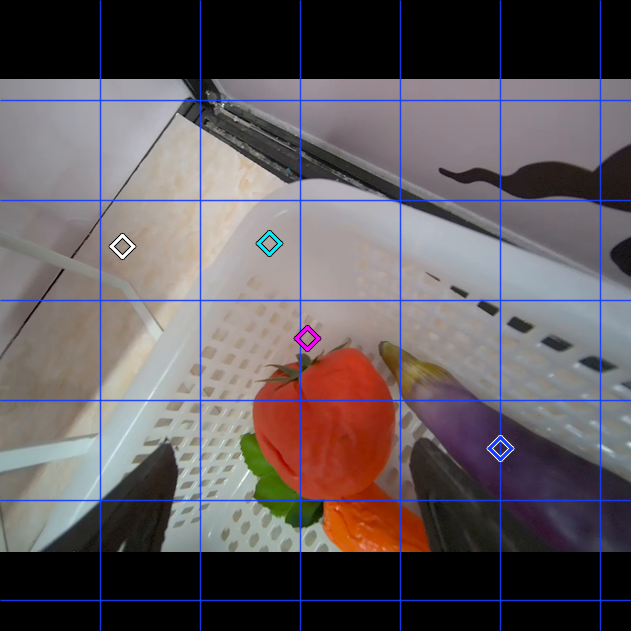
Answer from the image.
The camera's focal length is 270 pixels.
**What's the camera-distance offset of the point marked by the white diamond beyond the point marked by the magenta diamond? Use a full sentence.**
Seen from the camera, the point marked by the white diamond lies further off than the point marked by the magenta diamond by about 0.137 m.

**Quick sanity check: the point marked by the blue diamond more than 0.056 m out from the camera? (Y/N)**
Y

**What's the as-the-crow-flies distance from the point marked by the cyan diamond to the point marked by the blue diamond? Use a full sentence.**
The direct distance between the point marked by the cyan diamond and the point marked by the blue diamond works out to 0.137 m.

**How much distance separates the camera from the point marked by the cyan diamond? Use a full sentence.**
The distance between the lens and the point marked by the cyan diamond is 0.122 m.

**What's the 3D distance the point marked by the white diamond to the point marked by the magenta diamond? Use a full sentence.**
The point marked by the magenta diamond lies at a distance from the point marked by the white diamond of about 0.297 m.

